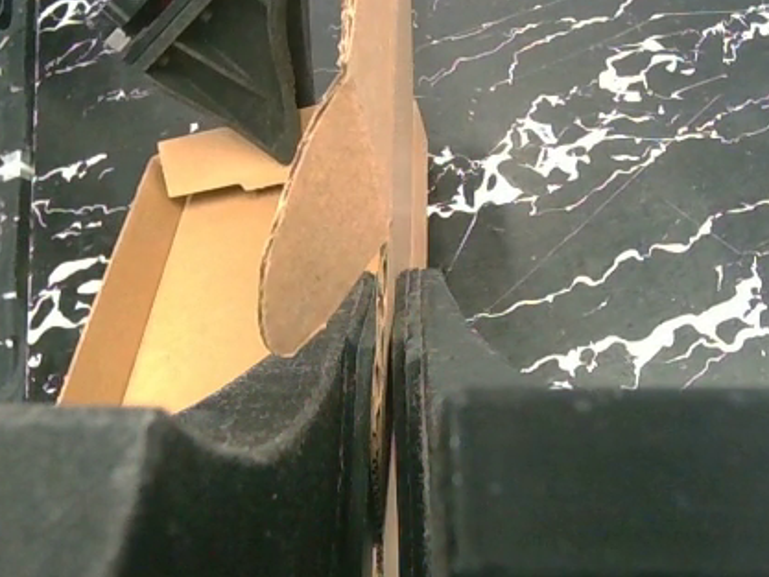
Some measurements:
<question>Splitting the image down the middle, would the right piece hold less or more of the slim brown paper box @ column 242, row 251 than the left piece? Format: JSON</question>
<answer>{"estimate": "less"}</answer>
<question>Suppose the picture is rotated 270 degrees counterclockwise. Is the slim brown paper box @ column 242, row 251 then in the top or bottom half? Format: JSON</question>
<answer>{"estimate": "top"}</answer>
